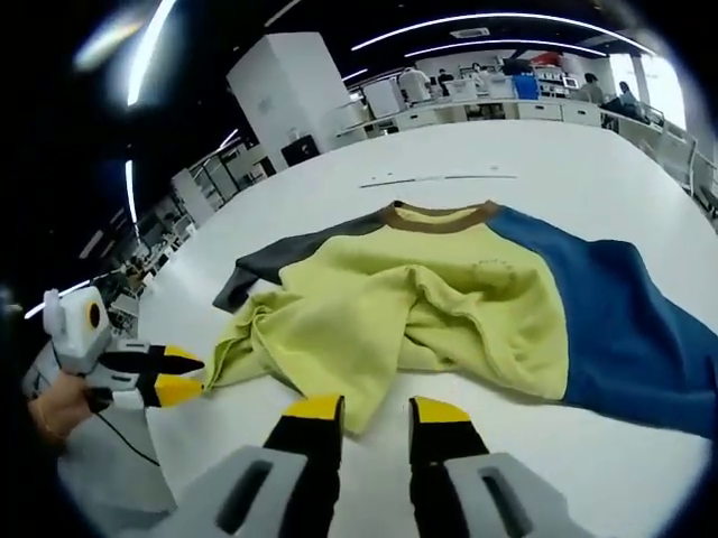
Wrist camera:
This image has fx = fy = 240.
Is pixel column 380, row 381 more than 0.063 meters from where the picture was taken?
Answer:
Yes
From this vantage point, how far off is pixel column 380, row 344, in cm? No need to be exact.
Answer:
That's 14 centimeters.
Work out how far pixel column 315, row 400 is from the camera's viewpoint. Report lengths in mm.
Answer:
The depth is 100 millimeters.
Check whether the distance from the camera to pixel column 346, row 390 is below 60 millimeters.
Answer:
No
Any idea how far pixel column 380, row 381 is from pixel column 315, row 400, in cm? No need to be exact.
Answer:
approx 5 centimeters
